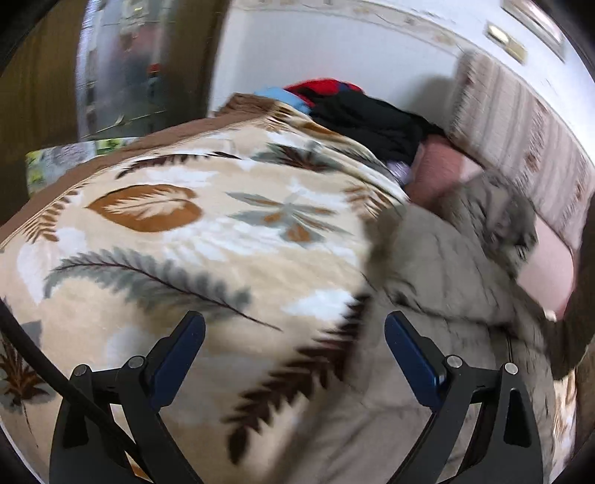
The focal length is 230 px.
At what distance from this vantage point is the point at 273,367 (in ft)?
0.537

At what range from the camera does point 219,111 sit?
0.540m

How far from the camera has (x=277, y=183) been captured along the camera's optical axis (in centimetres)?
36.4

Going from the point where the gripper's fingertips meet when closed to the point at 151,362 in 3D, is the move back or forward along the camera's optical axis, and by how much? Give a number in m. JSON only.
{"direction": "back", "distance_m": 0.067}

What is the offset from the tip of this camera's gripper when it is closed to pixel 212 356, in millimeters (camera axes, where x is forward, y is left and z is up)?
(25, 64, -49)

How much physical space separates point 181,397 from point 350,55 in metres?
0.927

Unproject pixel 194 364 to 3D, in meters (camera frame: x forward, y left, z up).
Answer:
(0.146, 0.077, -0.088)

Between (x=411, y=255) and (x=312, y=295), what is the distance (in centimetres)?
11.8

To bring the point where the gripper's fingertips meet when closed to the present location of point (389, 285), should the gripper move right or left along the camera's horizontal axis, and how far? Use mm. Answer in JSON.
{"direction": "right", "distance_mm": 92}

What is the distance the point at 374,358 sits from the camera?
156 mm

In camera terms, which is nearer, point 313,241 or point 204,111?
point 313,241

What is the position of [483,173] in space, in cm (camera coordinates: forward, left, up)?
(33.5, -38.6, 15.6)

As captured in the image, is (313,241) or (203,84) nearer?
(313,241)

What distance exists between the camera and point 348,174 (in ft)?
1.422

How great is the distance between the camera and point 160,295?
0.176 meters

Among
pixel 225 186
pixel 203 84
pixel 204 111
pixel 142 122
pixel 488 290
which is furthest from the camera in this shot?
pixel 204 111

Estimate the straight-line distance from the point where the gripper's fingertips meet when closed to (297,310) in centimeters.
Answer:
8.1

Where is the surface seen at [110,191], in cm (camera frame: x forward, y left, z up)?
(24.5, 26.9, 8.3)

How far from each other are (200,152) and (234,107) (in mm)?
286

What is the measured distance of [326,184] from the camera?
0.393 m

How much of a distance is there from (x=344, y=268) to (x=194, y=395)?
0.201 m

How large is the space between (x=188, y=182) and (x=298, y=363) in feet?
0.940

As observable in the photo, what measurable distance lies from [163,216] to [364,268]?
25.6 centimetres

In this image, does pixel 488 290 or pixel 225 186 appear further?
pixel 225 186

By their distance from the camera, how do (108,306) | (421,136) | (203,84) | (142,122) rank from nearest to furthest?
1. (108,306)
2. (421,136)
3. (142,122)
4. (203,84)

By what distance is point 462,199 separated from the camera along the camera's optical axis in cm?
35.4

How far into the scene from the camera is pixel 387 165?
519 mm
